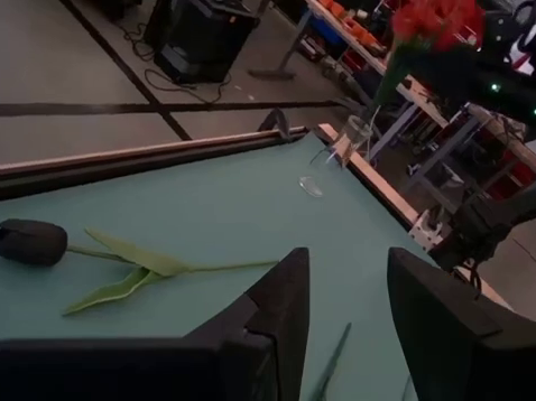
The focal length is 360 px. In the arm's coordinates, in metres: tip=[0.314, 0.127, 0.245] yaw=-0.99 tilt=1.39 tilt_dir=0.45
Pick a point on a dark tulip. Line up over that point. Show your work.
Dark tulip: at (29, 242)
Where the gripper would land: below the picture
Offset right in the picture ~ -0.127 m
Offset up in the picture ~ 0.131 m
Picture right, in the arm's axes = (cos(yaw), sin(yaw)) = (cos(-0.99), sin(-0.99)) = (0.549, -0.836)
Picture up, in the arm's axes = (-sin(yaw), cos(yaw)) = (0.836, 0.549)
Move = offset right * picture right + offset up * picture up = -0.127 * (0.549, -0.836) + 0.131 * (0.836, 0.549) = (0.040, 0.178) m
Target = tip + move = (0.314, 0.127) + (0.040, 0.178) = (0.354, 0.305) m
Length of the move = sqrt(0.040**2 + 0.178**2) = 0.182 m
Already lined up (within 0.02 m)? 0.182 >= 0.02, so no
